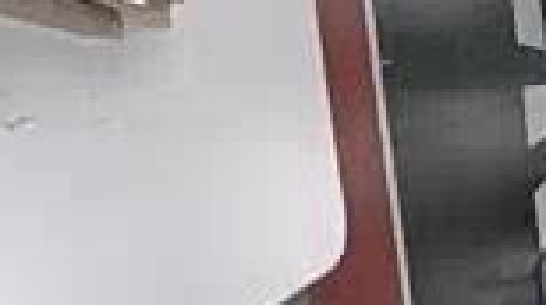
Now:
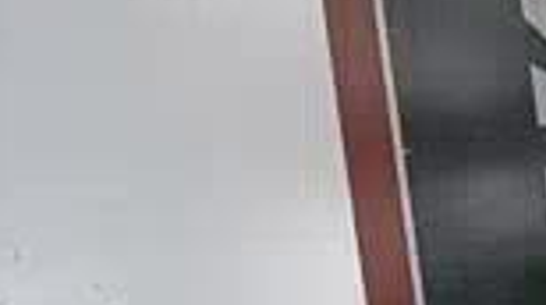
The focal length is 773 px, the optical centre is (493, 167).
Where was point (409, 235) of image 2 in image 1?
[385, 146]
